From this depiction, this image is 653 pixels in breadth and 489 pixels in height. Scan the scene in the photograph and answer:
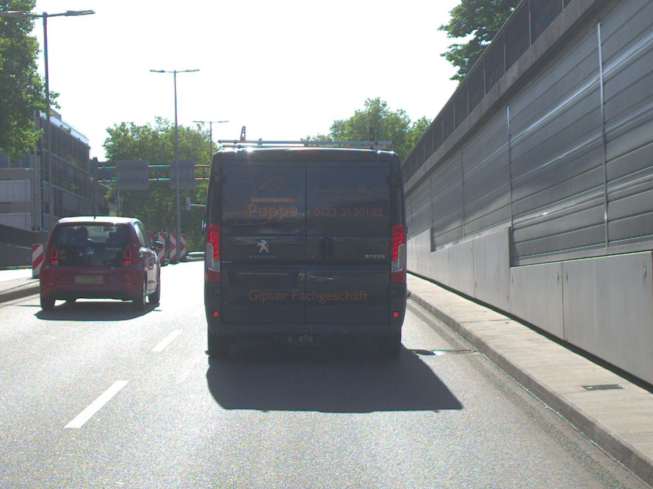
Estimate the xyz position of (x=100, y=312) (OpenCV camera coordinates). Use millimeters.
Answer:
(-3502, 1045, 23572)

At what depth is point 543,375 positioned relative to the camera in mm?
13199

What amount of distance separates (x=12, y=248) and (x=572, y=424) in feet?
200

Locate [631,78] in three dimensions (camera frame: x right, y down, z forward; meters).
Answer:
(2.48, -1.34, 12.34)

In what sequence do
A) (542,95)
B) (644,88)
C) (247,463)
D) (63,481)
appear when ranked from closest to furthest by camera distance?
(63,481)
(247,463)
(644,88)
(542,95)

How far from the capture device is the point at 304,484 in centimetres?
860

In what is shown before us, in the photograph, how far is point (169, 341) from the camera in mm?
18332

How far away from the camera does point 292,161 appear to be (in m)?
14.6

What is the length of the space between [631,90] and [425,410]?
3.14 m

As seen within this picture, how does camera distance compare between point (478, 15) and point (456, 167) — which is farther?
point (478, 15)

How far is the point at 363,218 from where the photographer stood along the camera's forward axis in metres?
14.6

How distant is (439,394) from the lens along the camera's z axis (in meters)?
13.0

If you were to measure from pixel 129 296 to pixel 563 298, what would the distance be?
29.0 ft

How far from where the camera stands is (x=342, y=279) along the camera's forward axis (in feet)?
48.0

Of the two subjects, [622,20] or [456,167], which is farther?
[456,167]

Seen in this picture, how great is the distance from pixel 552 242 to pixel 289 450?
7.77m

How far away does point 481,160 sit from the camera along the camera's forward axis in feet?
78.9

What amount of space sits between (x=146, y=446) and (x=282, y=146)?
568 cm

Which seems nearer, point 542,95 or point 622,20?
point 622,20

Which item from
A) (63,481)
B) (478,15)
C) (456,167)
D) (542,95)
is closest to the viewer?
(63,481)

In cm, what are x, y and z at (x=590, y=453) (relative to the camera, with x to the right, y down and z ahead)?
(169, 133, 974)

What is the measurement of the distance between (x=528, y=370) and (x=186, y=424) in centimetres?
393

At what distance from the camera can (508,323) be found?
18671 mm
